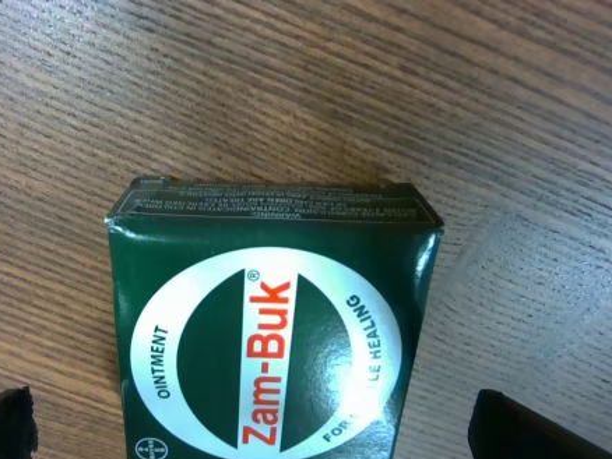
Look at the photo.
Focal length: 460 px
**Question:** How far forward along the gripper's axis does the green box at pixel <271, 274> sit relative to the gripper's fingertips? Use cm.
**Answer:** 0.6 cm.

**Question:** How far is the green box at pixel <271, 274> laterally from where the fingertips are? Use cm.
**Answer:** Right: 0.4 cm.

